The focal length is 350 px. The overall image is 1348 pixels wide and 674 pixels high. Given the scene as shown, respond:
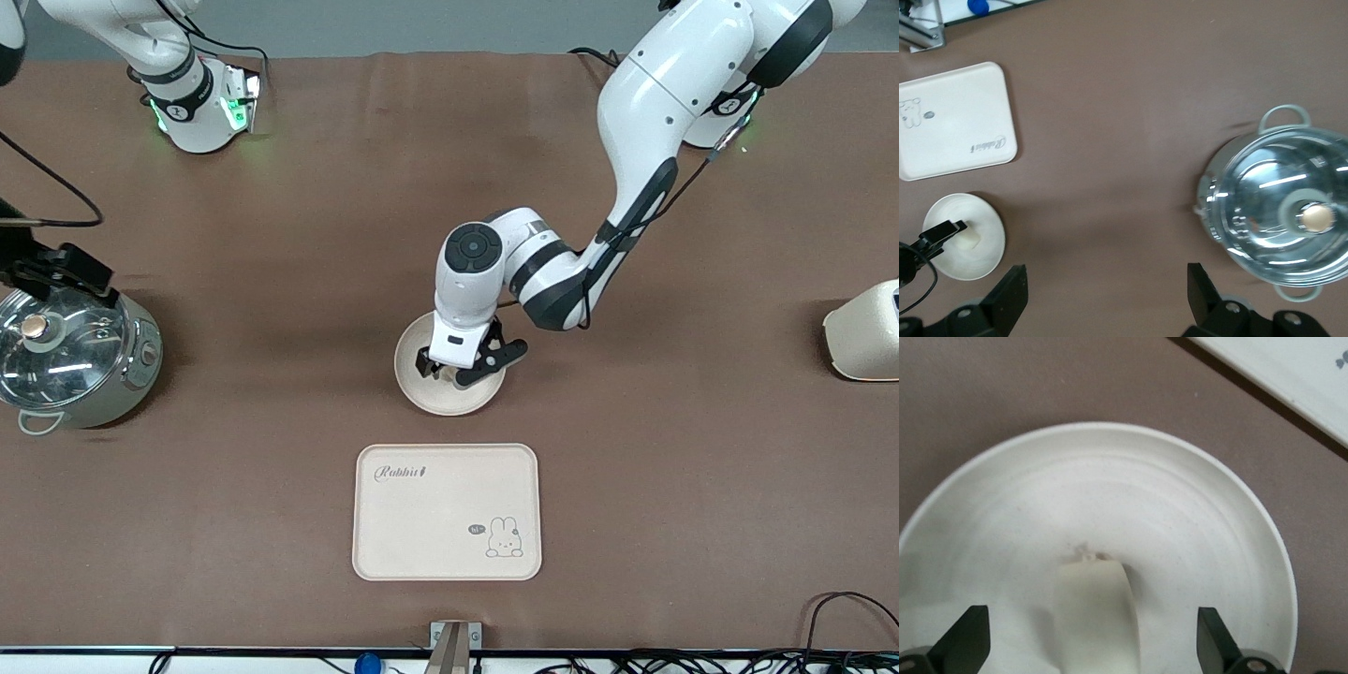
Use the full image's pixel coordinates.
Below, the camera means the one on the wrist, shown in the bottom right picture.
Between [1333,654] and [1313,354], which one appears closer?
[1313,354]

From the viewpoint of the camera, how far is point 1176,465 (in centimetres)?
17.3

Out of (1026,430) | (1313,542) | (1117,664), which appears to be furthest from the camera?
(1313,542)

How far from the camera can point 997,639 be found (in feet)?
0.594

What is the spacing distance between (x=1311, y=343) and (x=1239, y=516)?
0.099 meters

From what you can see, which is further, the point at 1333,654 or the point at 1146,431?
the point at 1333,654

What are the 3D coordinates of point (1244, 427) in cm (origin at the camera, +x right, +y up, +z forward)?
(6.5, 4.2, 19.0)

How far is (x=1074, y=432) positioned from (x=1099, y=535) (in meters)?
0.055

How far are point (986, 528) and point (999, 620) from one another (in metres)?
0.049

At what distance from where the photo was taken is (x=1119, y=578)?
6.71 inches

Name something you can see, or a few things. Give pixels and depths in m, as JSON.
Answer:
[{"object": "bun", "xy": [1094, 623], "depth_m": 0.157}, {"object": "plate", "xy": [984, 509], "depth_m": 0.165}]

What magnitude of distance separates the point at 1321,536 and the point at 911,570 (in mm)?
214

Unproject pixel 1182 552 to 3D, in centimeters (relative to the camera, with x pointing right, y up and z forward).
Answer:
(3.1, -2.4, 18.8)

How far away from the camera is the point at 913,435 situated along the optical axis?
6.62 inches

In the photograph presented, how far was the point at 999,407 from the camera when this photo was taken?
6.76 inches

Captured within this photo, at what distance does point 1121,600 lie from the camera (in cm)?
16.4

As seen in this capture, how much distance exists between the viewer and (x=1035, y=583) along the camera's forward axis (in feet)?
0.591

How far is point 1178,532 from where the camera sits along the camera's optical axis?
185mm
